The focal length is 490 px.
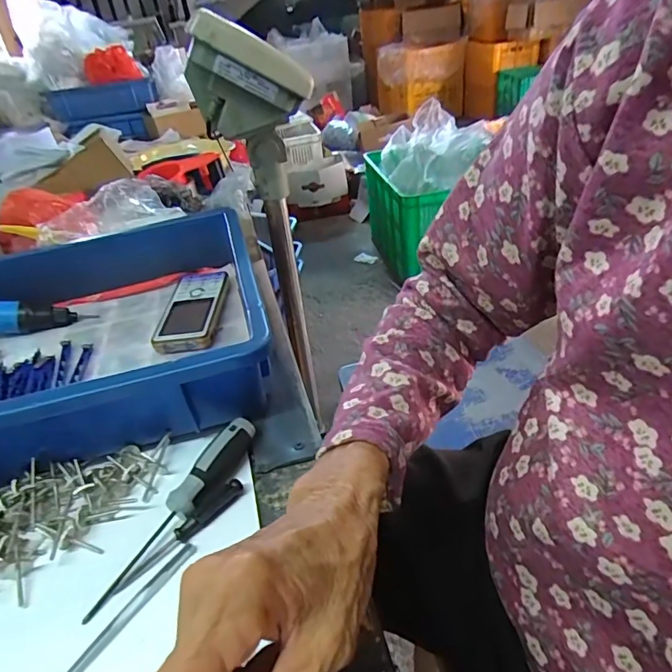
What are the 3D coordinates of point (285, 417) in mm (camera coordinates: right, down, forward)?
(-39, 64, 381)

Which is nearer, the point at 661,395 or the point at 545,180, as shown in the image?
the point at 661,395

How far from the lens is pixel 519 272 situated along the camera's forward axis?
0.27 m

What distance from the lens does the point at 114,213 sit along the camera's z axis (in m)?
0.62

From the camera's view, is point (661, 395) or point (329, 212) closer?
point (661, 395)

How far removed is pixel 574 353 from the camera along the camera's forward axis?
0.742 feet

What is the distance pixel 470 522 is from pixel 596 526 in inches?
9.16

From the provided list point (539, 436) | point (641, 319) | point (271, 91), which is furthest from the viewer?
point (271, 91)

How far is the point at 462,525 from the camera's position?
0.44 m

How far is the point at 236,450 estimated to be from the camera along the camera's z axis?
34.5 centimetres

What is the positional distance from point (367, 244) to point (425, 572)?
2006mm

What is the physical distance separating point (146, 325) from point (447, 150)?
6.130 ft

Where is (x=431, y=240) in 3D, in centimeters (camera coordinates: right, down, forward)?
(6.1, -6.1, 30.9)

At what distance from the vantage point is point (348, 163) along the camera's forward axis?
9.275 feet

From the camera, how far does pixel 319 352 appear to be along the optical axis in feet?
5.36

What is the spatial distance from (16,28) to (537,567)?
2411mm

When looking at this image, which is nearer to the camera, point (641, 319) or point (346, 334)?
point (641, 319)

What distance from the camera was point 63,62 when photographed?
1641mm

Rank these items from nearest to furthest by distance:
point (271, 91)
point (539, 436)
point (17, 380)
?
point (539, 436)
point (17, 380)
point (271, 91)

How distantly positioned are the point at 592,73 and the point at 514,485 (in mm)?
207

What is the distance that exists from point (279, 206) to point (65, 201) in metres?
0.33

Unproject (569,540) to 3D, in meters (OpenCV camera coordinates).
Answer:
(0.110, 0.096, 0.230)

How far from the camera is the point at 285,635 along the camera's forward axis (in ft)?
0.58
